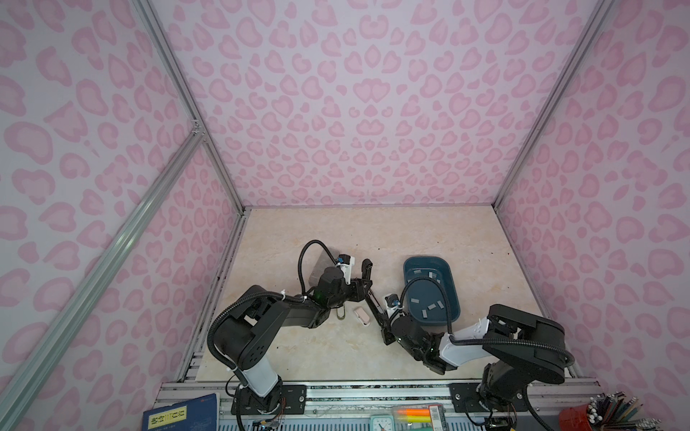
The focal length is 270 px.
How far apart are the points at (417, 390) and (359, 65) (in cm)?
98.8
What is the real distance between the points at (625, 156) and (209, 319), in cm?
131.4
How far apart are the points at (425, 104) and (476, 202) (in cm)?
56.7
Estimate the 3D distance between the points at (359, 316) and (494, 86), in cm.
87.5
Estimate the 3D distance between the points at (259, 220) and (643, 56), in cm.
129.6
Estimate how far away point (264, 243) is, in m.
1.111
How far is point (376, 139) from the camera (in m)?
1.023
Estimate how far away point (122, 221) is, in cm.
65.6
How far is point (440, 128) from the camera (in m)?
0.991
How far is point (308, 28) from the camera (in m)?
0.768
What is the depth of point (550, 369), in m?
0.431
